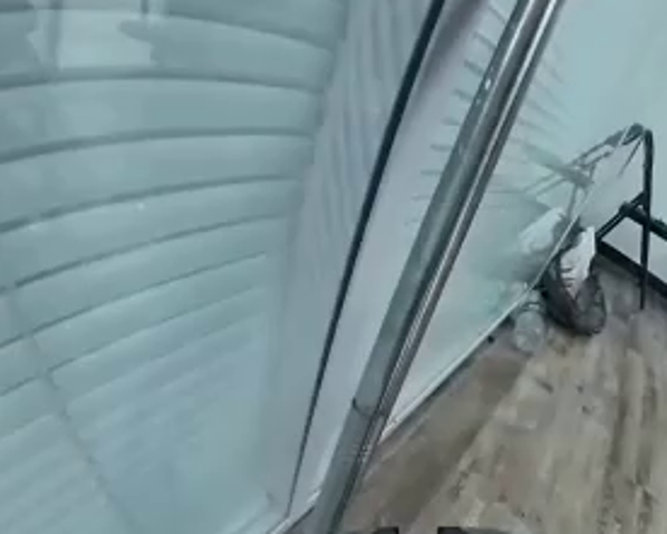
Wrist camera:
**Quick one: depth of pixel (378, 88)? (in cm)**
18.2 cm.

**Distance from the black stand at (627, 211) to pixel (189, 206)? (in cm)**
189.2 cm.

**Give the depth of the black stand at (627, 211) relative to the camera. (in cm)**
139.6 cm.

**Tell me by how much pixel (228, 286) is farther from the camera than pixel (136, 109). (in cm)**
7.0 cm.

